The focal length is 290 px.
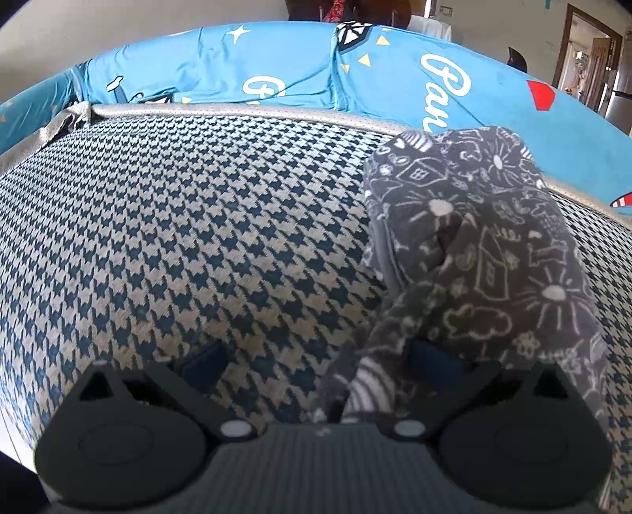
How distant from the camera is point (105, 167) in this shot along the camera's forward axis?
1.034 feet

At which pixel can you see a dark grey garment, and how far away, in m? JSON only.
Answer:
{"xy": [474, 245], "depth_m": 0.160}

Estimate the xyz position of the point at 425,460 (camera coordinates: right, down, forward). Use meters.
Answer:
(0.021, 0.039, 0.049)

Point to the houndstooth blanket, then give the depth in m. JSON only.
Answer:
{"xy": [197, 237], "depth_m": 0.230}

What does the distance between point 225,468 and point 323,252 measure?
0.618 feet

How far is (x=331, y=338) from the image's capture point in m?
0.174

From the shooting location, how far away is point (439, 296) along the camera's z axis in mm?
150

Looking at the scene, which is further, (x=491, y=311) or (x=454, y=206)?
(x=454, y=206)

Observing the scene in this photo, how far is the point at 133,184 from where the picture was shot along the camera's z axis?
0.939ft

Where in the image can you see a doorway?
[584,55]

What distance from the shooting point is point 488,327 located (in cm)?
13.9

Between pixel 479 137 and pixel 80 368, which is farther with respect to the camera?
pixel 479 137

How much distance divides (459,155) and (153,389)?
27.9 cm

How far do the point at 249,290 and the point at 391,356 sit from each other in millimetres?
107

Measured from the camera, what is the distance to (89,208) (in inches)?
9.95

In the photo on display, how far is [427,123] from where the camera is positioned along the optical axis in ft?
1.292

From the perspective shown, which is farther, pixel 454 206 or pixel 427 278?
pixel 454 206

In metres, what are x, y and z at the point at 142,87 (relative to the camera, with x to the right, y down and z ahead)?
(-0.385, -0.395, 0.449)

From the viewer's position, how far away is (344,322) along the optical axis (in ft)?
0.600

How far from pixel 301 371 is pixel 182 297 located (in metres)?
0.096

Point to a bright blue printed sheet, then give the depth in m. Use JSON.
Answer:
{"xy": [296, 71], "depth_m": 0.395}
